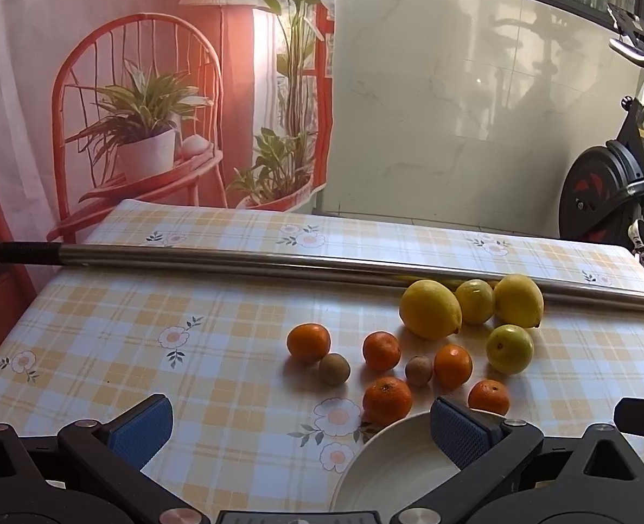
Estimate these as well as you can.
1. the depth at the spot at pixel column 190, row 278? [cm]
The spot at pixel column 190, row 278 appears at a camera distance of 44.9 cm.
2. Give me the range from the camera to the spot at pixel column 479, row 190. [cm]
From the viewpoint of this photo, the spot at pixel column 479, row 190 is 153.5 cm away.
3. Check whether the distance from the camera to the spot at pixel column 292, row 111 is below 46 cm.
No
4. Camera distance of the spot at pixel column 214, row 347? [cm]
The spot at pixel column 214, row 347 sits 36.7 cm from the camera.
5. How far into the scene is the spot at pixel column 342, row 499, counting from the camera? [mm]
Measured from the camera, the spot at pixel column 342, row 499 is 232 mm away.
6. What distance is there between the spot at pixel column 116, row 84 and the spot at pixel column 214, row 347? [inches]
Between the spot at pixel column 116, row 84 and the spot at pixel column 214, row 347, the distance is 21.1 in.
